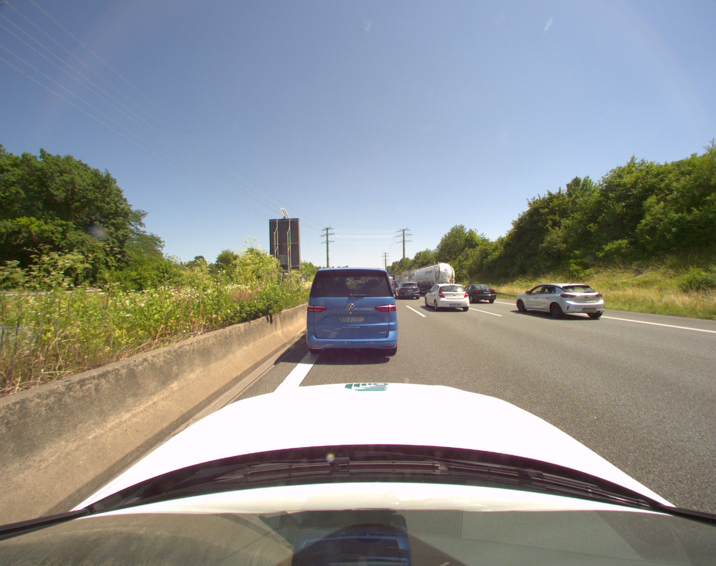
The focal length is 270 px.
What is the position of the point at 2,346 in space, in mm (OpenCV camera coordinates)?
(-2780, 498, 2068)

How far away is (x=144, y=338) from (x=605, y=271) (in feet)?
97.7

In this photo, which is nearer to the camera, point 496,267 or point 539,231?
point 539,231

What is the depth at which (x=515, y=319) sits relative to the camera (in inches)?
419

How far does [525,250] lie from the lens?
35.5 m

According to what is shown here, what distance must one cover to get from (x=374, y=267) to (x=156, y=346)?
388 centimetres

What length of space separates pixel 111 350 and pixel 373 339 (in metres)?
3.60

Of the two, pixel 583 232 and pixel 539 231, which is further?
pixel 539 231

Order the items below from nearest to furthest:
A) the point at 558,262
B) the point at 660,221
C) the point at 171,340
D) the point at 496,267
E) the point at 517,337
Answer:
1. the point at 171,340
2. the point at 517,337
3. the point at 660,221
4. the point at 558,262
5. the point at 496,267

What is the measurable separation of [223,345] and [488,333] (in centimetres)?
693

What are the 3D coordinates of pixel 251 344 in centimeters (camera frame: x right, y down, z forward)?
(-219, 122, 525)

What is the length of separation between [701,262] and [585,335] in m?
17.5

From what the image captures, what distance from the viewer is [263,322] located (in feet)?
19.4

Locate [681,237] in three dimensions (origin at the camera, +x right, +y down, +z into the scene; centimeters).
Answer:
(2195, -300, 1843)

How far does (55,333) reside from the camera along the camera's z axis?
228 cm

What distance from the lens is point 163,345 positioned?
3356mm

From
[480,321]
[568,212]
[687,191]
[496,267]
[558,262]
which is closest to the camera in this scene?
[480,321]

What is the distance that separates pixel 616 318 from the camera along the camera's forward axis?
34.7 ft

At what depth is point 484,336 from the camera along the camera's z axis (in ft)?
24.5

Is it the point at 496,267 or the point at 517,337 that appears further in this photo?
the point at 496,267

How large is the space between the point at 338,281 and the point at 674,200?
1149 inches

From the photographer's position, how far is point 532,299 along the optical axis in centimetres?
1272

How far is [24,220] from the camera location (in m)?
31.6
